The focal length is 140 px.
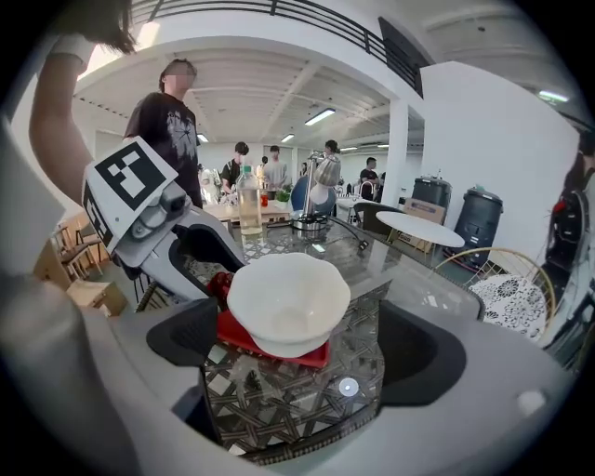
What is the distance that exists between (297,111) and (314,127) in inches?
50.81

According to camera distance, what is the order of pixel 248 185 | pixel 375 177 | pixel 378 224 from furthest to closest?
1. pixel 375 177
2. pixel 378 224
3. pixel 248 185

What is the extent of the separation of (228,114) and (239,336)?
4681 mm

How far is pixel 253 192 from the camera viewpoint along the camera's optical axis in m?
0.406

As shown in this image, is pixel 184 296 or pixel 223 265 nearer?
pixel 184 296

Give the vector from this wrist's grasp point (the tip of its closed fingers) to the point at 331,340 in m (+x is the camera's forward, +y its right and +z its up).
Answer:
(0.052, 0.054, -0.090)

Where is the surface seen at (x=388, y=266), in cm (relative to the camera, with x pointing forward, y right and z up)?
(30.3, 22.3, -7.9)

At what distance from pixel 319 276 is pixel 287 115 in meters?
4.479

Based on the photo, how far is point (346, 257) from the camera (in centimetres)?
34.1

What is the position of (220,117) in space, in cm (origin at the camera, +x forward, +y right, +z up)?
(301.2, -212.4, 326.8)

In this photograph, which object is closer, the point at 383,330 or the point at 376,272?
the point at 383,330

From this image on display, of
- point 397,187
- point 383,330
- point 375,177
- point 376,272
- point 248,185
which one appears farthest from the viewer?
point 375,177

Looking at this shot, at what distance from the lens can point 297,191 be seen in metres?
1.293

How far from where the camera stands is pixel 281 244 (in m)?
0.403

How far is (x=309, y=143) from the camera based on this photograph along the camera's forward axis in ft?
15.724

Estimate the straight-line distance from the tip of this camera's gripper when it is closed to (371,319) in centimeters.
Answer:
16.6

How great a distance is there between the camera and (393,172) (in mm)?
1969

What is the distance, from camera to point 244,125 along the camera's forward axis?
3.774 m

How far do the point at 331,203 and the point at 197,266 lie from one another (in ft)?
4.038

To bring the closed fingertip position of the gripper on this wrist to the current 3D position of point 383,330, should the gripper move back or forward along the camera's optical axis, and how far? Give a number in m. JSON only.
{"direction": "back", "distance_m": 0.040}

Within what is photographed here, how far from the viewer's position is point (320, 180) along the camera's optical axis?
302 millimetres

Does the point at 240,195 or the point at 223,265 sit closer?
the point at 223,265

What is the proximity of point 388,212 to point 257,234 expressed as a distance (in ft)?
2.626

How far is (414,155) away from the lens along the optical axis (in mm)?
3763

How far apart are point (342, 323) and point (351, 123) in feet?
15.829

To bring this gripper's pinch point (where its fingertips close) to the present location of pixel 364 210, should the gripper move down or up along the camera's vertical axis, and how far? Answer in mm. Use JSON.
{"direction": "up", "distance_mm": 243}

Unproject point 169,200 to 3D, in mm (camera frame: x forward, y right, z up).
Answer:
(104, -118, 31)
